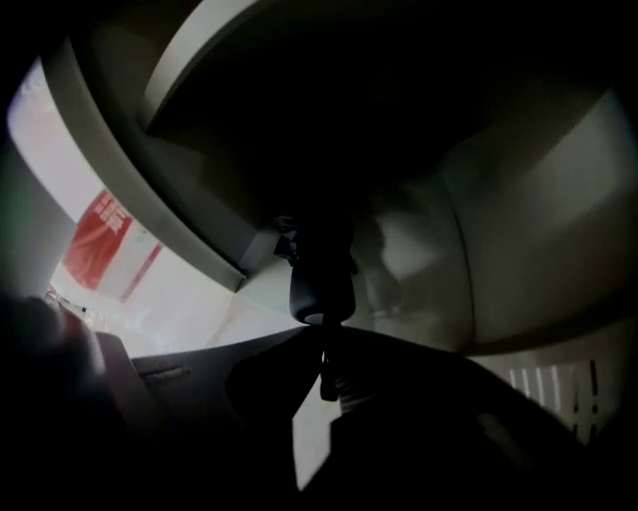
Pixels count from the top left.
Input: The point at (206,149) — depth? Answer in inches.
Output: 4.9 in
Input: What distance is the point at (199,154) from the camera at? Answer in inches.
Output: 4.7 in
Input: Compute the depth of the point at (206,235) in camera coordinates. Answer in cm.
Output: 15.0 cm
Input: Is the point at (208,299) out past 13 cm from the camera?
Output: yep
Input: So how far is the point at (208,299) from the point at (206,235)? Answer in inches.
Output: 7.0 in
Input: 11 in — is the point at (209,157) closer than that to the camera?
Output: yep
